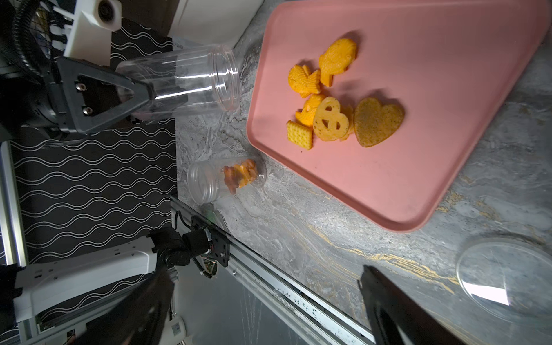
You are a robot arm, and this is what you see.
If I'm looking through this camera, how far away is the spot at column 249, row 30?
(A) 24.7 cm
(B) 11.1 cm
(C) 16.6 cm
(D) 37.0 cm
D
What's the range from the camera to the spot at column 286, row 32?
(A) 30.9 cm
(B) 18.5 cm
A
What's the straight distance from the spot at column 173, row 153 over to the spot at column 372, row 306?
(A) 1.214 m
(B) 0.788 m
B
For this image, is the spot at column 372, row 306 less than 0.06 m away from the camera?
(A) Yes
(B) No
B
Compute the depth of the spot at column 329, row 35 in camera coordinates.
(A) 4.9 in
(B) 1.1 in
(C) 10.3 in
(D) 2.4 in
C
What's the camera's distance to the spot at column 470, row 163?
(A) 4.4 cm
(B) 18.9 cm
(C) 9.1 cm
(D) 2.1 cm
B
